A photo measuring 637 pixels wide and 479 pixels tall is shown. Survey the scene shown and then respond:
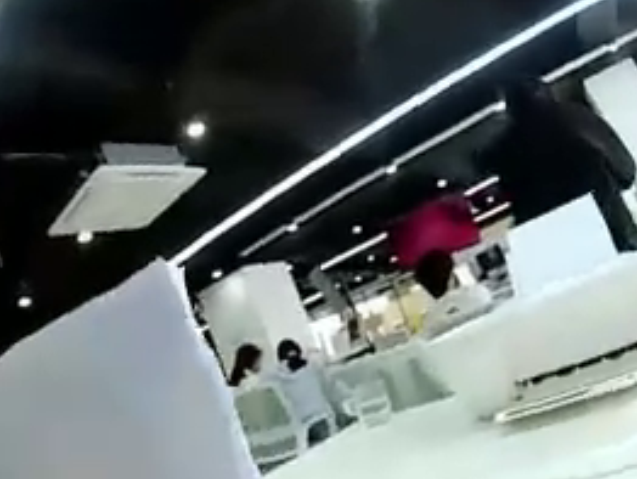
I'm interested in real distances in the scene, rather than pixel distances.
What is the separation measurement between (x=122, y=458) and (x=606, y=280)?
690 mm

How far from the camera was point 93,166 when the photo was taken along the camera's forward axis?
3134mm

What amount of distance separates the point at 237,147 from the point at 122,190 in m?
1.14

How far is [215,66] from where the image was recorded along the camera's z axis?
127.15 inches

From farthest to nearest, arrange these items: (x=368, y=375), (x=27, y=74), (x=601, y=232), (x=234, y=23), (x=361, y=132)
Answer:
(x=361, y=132) → (x=234, y=23) → (x=27, y=74) → (x=368, y=375) → (x=601, y=232)

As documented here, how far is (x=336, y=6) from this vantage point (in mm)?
3132

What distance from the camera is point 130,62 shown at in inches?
110.81

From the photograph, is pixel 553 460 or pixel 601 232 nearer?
pixel 553 460

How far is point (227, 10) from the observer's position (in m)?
2.80

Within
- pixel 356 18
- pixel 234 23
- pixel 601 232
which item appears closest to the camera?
pixel 601 232

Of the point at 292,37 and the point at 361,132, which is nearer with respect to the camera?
the point at 292,37

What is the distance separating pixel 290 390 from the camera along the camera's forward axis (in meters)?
3.23

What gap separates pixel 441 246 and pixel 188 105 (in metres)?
1.93

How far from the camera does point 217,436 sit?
0.339ft

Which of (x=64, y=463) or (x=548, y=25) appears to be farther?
(x=548, y=25)

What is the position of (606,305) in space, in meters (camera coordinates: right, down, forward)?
(0.414, 0.065, 0.642)

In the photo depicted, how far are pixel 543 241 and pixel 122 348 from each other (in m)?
0.99

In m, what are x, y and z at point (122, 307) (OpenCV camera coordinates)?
(-0.047, 0.016, 0.116)

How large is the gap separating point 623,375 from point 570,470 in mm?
239

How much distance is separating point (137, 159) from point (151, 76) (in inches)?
24.30

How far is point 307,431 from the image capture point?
3106 mm

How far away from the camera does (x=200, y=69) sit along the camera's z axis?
3178mm

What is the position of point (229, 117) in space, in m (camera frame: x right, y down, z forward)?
(-0.635, -0.945, 3.829)
